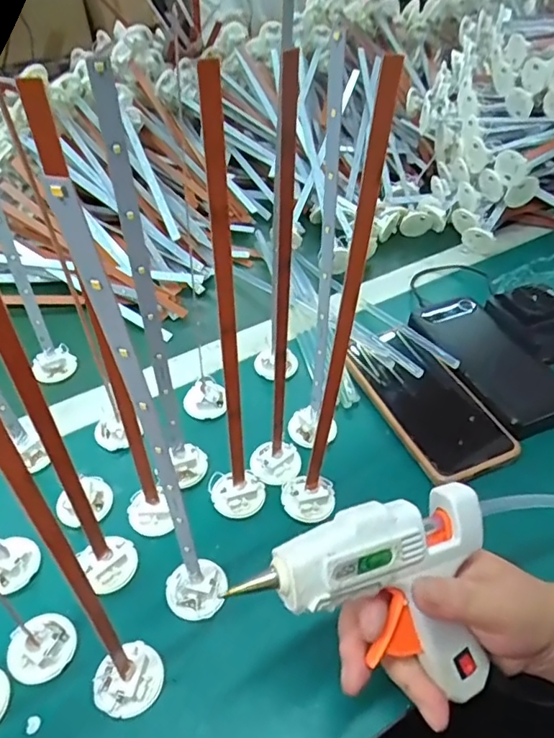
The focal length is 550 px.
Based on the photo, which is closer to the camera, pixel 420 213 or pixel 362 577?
pixel 362 577

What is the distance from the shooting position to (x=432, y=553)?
0.273 meters

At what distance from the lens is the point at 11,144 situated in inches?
23.37

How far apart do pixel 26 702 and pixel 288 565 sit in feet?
0.634

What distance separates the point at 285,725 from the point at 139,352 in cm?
35.0

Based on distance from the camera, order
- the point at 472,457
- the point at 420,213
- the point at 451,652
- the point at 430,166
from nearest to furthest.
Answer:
the point at 451,652 → the point at 472,457 → the point at 420,213 → the point at 430,166

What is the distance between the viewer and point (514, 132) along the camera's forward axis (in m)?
0.638

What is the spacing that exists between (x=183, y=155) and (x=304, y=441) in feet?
1.430

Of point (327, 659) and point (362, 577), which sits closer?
point (362, 577)

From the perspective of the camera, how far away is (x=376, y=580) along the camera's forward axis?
0.260m

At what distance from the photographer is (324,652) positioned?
33.0 cm

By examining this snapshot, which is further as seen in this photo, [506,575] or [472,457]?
[472,457]

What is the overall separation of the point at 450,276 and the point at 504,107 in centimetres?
21.3

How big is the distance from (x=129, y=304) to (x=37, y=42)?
1.147 metres

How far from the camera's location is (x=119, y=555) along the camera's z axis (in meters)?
0.367

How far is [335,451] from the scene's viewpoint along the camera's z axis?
44.5cm

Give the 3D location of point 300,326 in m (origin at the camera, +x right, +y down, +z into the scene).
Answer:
(0.023, -0.041, 0.535)

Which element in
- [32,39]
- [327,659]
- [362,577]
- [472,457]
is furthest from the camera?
[32,39]

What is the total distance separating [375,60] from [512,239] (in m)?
0.294

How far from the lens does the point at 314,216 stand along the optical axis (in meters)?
0.674

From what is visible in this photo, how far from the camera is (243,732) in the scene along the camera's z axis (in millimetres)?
308

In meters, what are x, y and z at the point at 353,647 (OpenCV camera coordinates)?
(0.039, 0.140, 0.279)

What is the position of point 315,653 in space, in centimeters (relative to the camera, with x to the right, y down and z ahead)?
(2.3, 17.0, 33.0)
